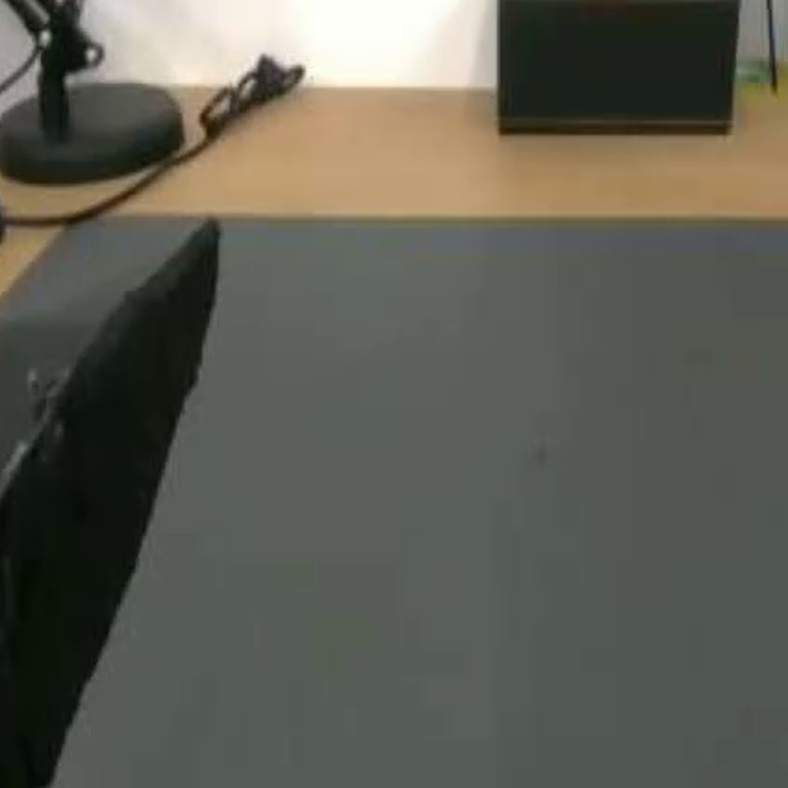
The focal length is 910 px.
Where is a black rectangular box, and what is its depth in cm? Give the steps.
Position in the image: (612, 47)
Edge pixels: (497, 46), (735, 46)
Apparent size = 735 - 497 = 238 px
Physical size: about 19.9 cm
Depth = focal length * physical size / apparent size = 910 * 19.9 / 238 = 76.1 cm
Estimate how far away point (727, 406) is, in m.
0.46
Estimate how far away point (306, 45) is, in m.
0.90
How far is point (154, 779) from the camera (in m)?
0.30
